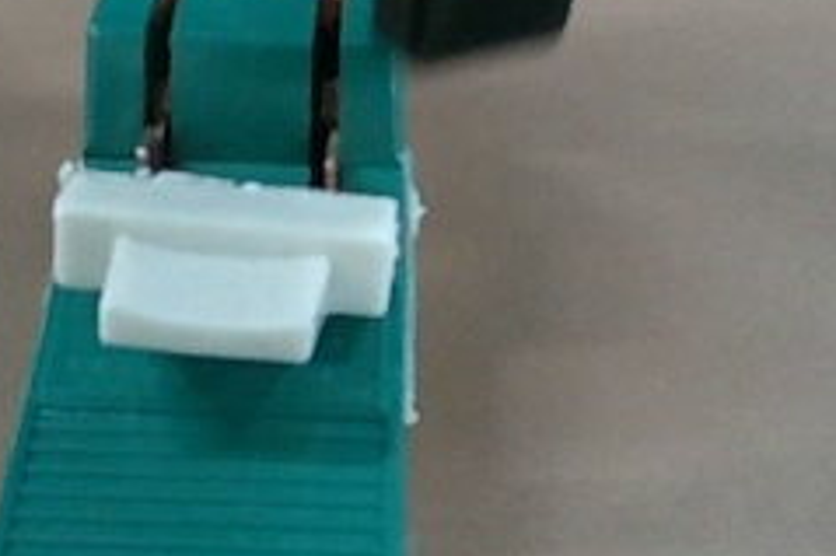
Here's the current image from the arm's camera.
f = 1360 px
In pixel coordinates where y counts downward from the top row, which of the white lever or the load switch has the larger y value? the load switch
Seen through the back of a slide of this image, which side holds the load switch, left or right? right
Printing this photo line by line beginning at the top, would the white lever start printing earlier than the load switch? yes
